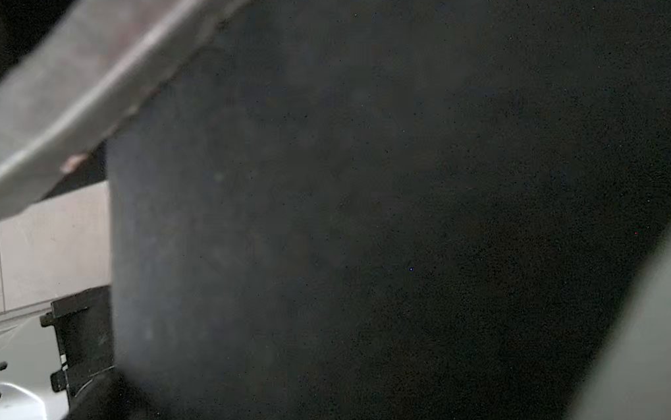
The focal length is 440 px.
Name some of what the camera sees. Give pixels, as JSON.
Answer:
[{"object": "black sleeve", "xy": [442, 159]}]

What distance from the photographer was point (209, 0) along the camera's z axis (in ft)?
0.14

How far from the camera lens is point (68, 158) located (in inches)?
2.32

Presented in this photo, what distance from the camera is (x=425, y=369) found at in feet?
0.16

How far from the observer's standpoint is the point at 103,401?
84 millimetres
